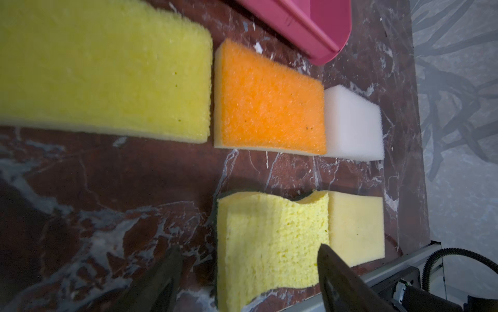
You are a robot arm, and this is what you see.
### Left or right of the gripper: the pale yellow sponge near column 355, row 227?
right

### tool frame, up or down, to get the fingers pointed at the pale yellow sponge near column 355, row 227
down

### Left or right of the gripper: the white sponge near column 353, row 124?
right

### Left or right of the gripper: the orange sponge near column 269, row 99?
right

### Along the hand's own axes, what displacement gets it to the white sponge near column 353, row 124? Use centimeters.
right 11.9 cm, up 2.8 cm, forward 12.9 cm

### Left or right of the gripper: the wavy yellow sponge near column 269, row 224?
right

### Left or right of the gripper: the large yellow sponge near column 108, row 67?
left

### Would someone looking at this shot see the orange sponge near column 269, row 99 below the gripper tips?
no

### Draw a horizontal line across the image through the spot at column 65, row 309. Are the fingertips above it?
yes

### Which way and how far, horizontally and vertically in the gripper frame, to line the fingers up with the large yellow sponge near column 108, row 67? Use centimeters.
left 6.8 cm, up 8.5 cm

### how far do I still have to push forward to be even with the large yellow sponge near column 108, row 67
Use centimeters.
3.1 cm

